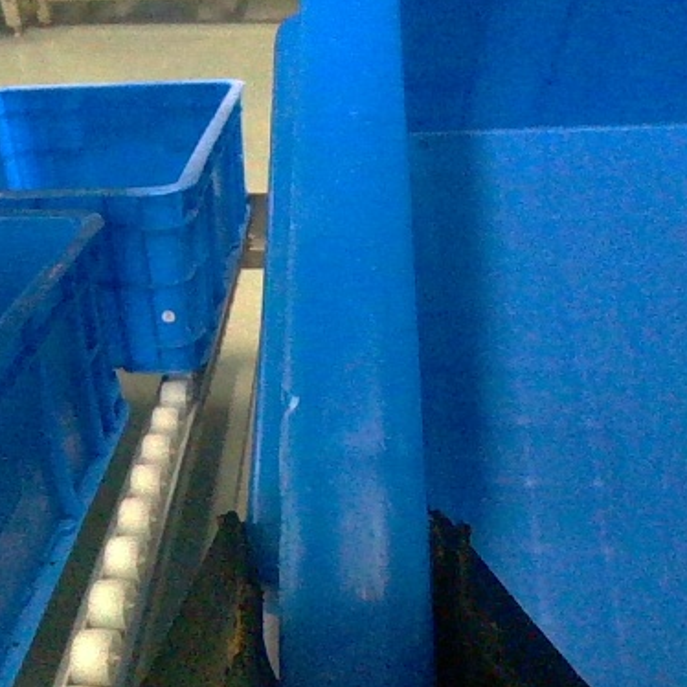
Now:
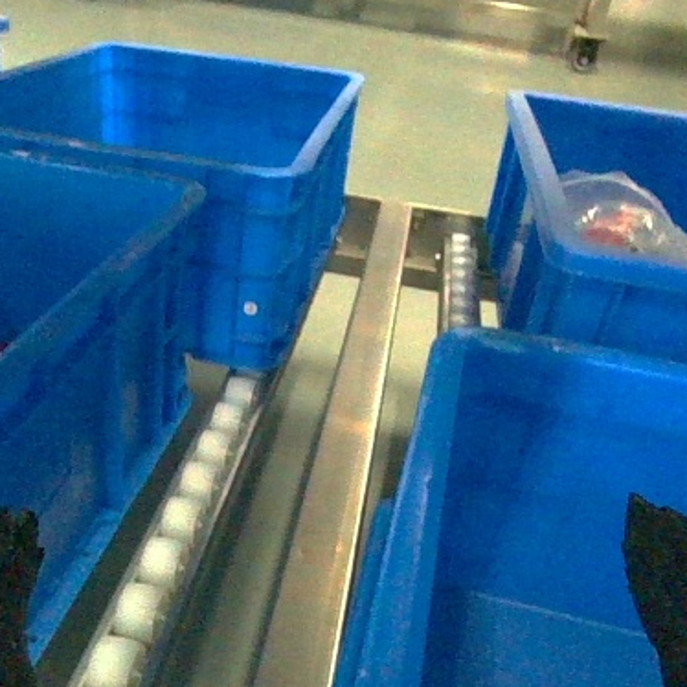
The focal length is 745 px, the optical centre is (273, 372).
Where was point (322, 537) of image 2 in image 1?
hidden
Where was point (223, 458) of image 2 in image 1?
[166, 456]
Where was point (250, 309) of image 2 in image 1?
[168, 317]
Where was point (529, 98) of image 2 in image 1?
hidden
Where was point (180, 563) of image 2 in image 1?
[140, 555]
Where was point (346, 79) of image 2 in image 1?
[226, 87]
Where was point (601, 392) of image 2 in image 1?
hidden
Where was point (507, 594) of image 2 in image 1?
hidden
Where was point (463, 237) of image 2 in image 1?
hidden
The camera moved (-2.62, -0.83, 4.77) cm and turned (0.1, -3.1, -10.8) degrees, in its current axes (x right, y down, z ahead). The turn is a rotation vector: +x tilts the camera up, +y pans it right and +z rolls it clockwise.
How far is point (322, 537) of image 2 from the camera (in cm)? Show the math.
Match in image 1: hidden, so can't triangulate
Estimated depth ≈ 43.4 cm
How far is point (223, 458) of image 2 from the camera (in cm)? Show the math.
Match in image 1: (166, 456)
Lens distortion: small
Without the rotation = (166, 456) rotated by (-0.1, 3.1, 10.8) degrees = (193, 439)
Shift in x = 193 - 223 = -30 px
Pixels from centre = 193 - 273 = -80 px
Depth = (focal length × move right - pixels from centre × move ahead) / shift = (745 × (-2.62) - (-80) × 4.77) / (-30) = (-1951.9 - (-381.6)) / (-30) = -1570.3 / (-30) = 52.3 cm
